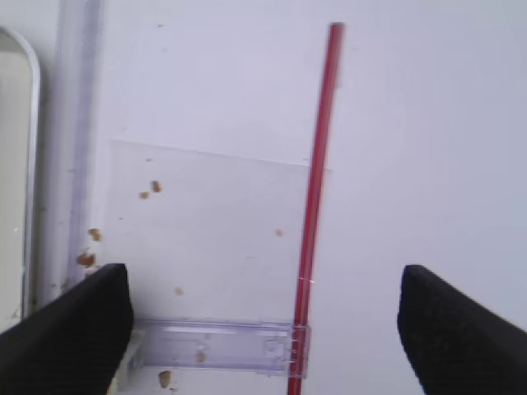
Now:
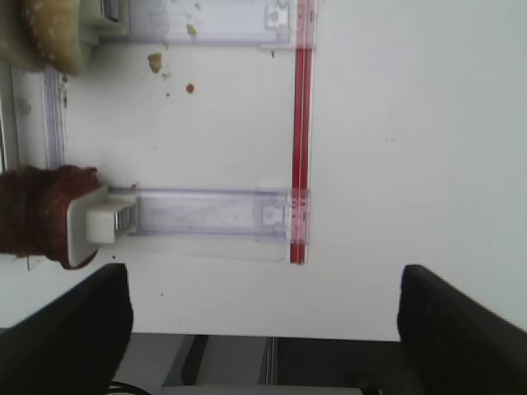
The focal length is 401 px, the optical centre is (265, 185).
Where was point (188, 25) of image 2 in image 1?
[200, 350]
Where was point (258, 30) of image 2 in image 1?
[260, 355]
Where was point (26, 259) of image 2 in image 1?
out of view
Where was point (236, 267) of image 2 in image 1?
out of view
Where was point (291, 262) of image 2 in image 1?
out of view
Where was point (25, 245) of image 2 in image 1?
out of view
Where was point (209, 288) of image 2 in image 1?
out of view
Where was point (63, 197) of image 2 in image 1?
out of view
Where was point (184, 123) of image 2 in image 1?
out of view
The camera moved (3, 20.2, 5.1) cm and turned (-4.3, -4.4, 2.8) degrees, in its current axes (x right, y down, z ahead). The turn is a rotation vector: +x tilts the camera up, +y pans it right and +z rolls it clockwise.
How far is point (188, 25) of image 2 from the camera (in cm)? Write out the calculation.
Same point in image 1: (200, 350)
Lens distortion: small
Without the rotation = (200, 350) rotated by (4.3, 4.4, -2.8) degrees = (240, 317)
Parallax in y = 317 - 25 = 292 px
Pixels from centre = 317 - 185 = 132 px
Depth = (focal length × move down - pixels from centre × move ahead) / parallax = (401 × 20.2 - 132 × 5.1) / 292 = (8100.2 - 673.2) / 292 = 7427 / 292 = 25.4 cm
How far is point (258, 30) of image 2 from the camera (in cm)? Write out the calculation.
Same point in image 1: (260, 355)
Lens distortion: small
Without the rotation = (260, 355) rotated by (4.3, 4.4, -2.8) degrees = (298, 320)
Parallax in y = 320 - 30 = 290 px
Pixels from centre = 320 - 185 = 135 px
Depth = (focal length × move down - pixels from centre × move ahead) / parallax = (401 × 20.2 - 135 × 5.1) / 290 = (8100.2 - 688.5) / 290 = 7411.7 / 290 = 25.6 cm
